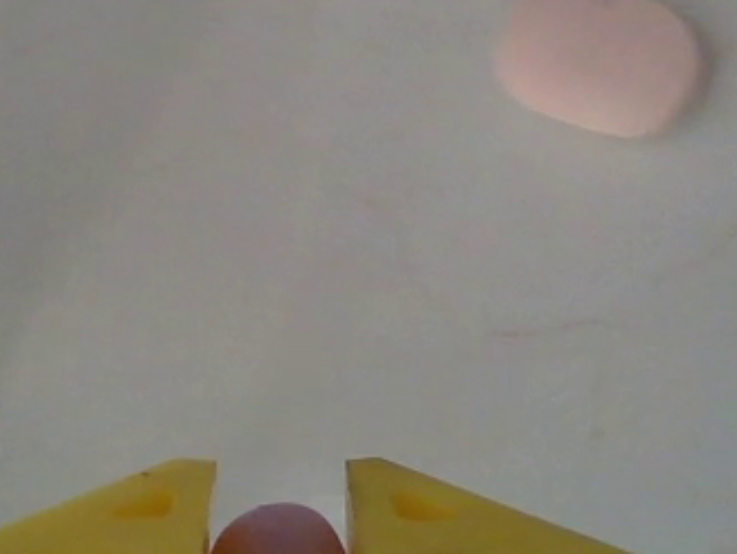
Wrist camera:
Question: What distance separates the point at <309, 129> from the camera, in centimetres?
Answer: 33

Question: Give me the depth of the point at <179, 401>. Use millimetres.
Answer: 375

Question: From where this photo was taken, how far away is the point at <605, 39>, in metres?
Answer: 0.26

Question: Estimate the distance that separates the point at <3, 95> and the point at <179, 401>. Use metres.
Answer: 0.18

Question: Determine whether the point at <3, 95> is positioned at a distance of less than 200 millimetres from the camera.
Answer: no

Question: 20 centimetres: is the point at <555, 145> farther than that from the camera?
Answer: yes

